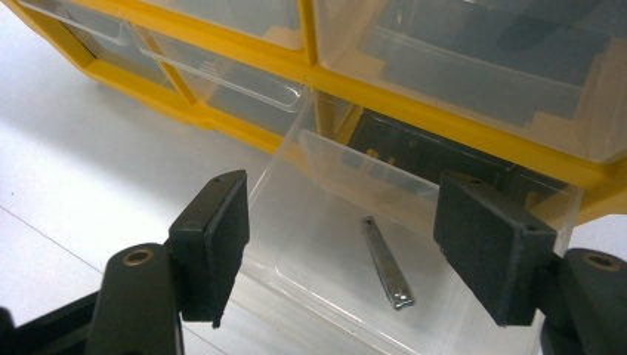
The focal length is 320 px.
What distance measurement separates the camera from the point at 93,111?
0.988 ft

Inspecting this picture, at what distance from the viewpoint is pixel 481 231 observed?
8.0 cm

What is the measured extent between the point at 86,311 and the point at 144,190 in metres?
0.221

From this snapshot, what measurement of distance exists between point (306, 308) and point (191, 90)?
0.589ft

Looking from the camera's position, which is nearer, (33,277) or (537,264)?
(537,264)

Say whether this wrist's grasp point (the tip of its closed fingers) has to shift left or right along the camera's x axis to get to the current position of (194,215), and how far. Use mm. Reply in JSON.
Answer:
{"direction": "left", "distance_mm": 36}

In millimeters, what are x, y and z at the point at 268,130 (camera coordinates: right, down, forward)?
(-33, -35, 241)

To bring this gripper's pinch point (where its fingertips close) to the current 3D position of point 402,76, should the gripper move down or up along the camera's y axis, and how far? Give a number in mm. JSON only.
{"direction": "up", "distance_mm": 46}

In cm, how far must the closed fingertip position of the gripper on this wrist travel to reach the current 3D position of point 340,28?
6.6

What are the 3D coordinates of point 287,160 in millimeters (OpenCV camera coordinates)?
(-12, -8, 152)

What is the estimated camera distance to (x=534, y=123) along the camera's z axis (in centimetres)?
11.2

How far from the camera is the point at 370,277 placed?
8.59 inches

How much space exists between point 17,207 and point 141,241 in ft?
0.398

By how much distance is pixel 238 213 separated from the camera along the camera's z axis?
0.091 meters

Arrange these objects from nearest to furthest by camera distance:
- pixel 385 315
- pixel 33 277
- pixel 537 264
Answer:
pixel 537 264 → pixel 385 315 → pixel 33 277

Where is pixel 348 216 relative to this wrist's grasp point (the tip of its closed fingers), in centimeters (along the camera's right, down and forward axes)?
(1.7, 2.2, 12.3)

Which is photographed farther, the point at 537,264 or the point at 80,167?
the point at 80,167

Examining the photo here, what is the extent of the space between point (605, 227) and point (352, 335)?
191 mm

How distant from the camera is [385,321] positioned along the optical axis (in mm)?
207

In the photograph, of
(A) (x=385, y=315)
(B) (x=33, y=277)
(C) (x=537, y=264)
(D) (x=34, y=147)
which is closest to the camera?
(C) (x=537, y=264)

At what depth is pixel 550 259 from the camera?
0.069 metres

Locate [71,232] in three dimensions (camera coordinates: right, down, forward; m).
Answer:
(-0.192, 0.045, 0.254)

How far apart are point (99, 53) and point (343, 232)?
0.259m

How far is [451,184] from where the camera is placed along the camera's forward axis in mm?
93

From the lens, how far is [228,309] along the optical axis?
220mm

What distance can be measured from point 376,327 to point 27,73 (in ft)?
1.349

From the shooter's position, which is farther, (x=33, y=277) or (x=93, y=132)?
(x=93, y=132)
